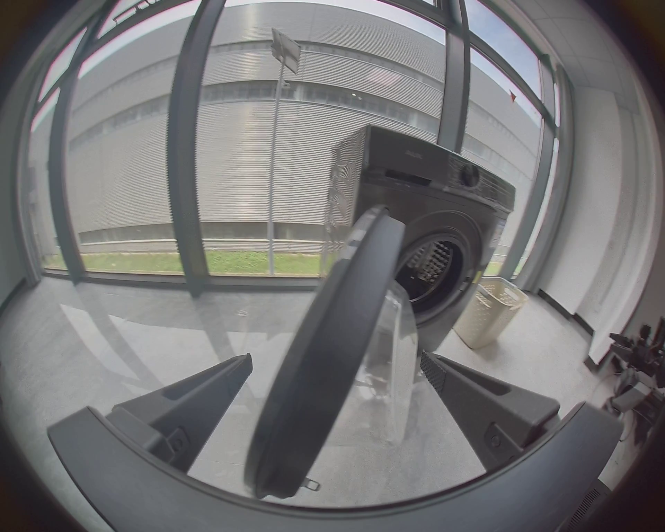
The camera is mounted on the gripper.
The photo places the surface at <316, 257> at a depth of 1153 mm.
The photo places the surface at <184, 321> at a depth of 773 mm.
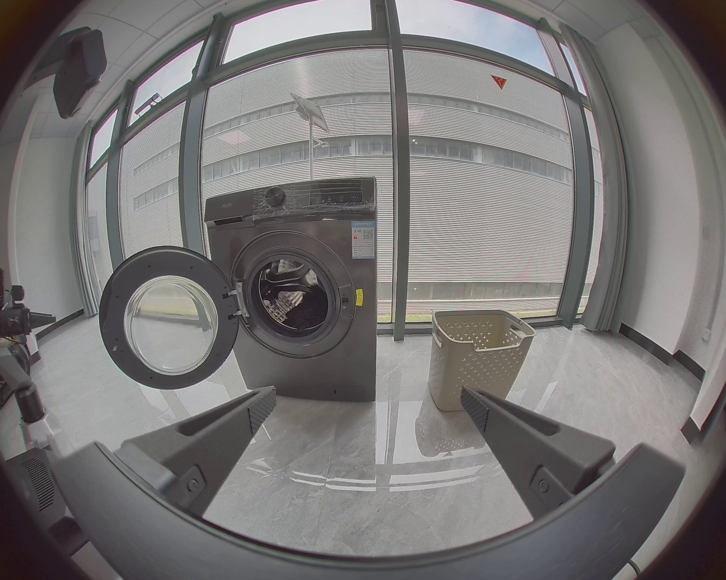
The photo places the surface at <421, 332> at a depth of 1290 mm.
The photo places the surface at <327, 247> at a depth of 570 mm.
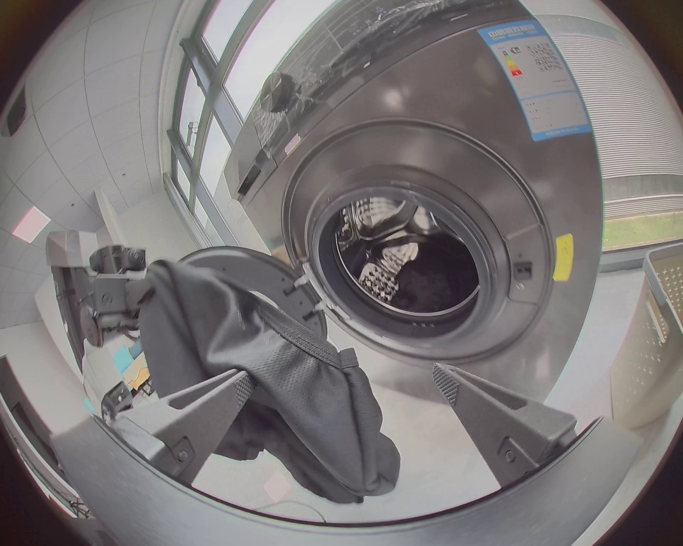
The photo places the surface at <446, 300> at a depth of 365 mm.
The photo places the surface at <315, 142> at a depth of 207 mm.
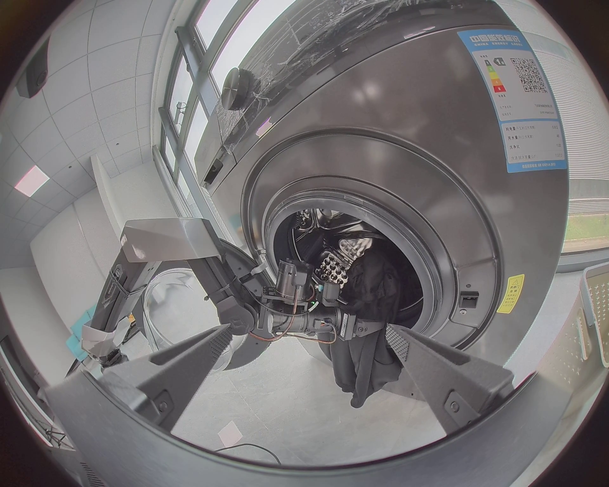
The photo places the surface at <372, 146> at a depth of 125 mm.
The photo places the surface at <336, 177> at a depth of 167 mm.
